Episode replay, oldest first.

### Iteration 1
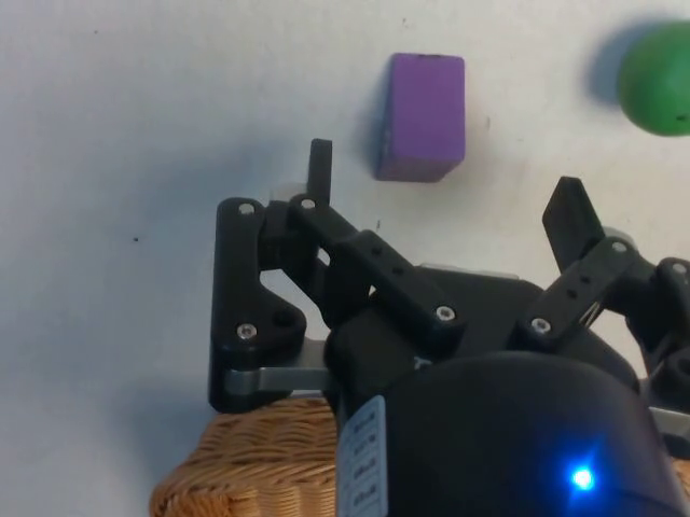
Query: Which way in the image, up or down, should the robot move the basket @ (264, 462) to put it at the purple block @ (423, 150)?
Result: up
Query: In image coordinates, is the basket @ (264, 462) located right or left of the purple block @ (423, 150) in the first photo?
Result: left

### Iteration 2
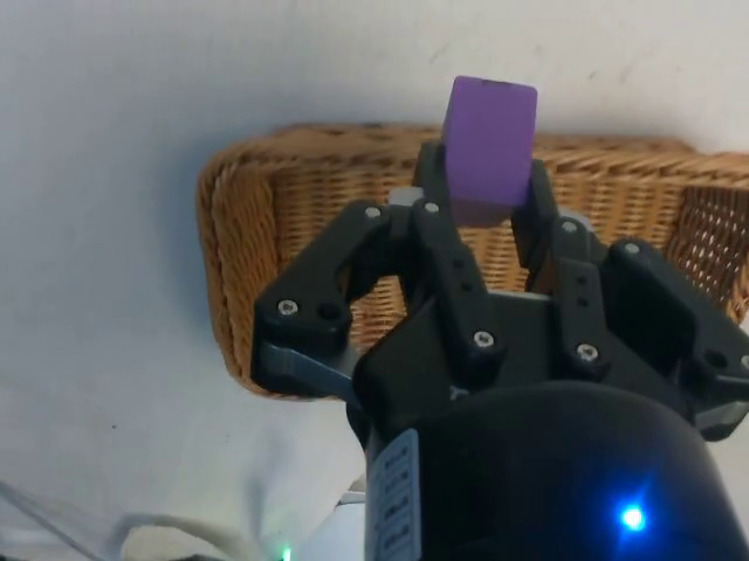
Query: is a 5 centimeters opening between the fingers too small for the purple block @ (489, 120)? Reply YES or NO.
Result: NO
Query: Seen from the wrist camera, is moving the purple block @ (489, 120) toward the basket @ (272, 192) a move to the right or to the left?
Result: left
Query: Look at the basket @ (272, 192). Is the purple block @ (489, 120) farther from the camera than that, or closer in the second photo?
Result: closer
